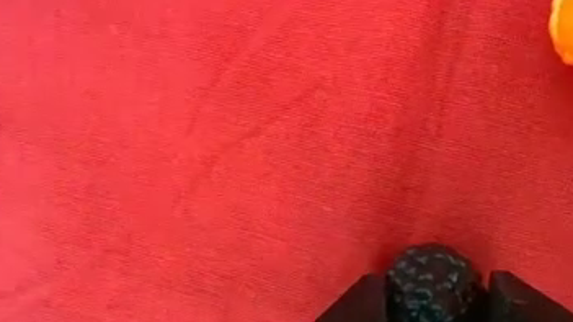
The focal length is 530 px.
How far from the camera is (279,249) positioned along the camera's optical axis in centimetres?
11.4

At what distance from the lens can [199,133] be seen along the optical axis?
119 millimetres

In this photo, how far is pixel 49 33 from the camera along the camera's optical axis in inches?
5.03

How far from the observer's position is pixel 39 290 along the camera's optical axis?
12.8 centimetres

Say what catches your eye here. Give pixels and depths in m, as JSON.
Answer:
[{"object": "red cloth", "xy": [141, 149], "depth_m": 0.122}, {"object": "small dark berry", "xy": [433, 296], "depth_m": 0.093}]

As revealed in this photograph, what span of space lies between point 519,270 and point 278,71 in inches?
2.54

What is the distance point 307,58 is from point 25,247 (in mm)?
77

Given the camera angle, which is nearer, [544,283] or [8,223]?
[544,283]

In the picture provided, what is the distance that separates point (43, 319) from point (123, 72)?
0.194 feet

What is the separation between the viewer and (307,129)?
0.112m

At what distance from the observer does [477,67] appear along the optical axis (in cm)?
10.3

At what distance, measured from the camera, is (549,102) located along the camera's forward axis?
9.9 centimetres

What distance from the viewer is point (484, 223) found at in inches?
4.02

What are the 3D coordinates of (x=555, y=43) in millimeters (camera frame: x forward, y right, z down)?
(90, 48, -21)

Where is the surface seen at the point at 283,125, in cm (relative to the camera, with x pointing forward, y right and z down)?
(11.3, 0.0, -0.7)
